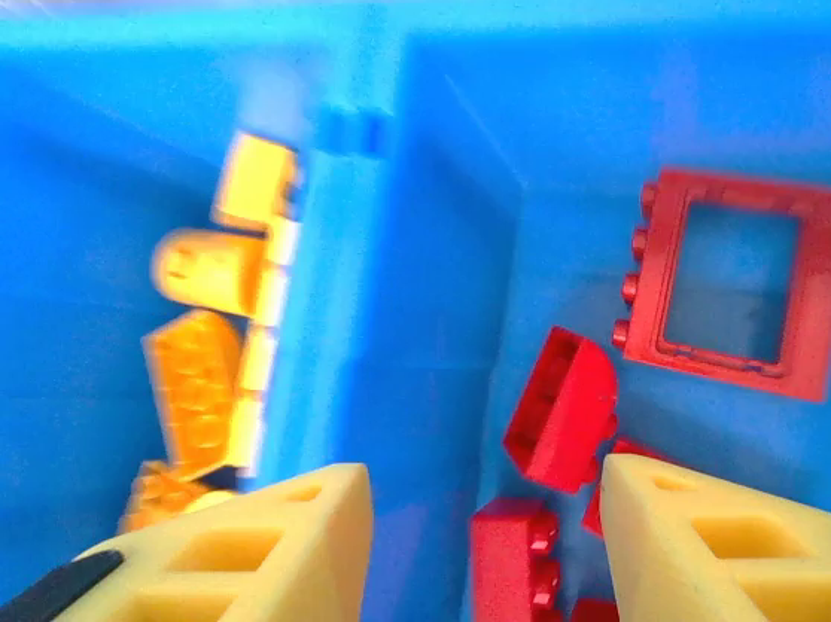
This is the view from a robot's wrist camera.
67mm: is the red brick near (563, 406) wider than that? no
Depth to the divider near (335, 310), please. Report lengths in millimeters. Around 127mm.
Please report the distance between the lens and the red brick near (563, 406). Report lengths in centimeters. The depth is 18.1cm.
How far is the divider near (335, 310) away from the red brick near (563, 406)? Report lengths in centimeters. Straight line: 8.6cm.
